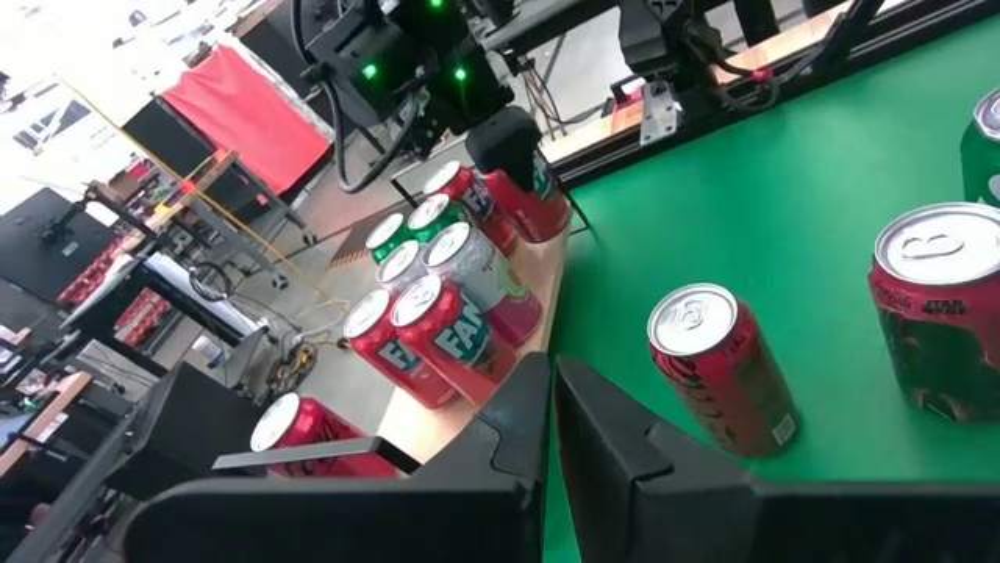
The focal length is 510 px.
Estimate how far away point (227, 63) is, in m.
4.944
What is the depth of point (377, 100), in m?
0.393
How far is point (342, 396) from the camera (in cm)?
244.4
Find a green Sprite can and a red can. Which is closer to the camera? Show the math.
Green Sprite can: pixel (391, 233), depth ≈ 56.2 cm
Red can: pixel (446, 330), depth ≈ 40.2 cm
Compare the depths: 40.2 < 56.2
Closer: red can
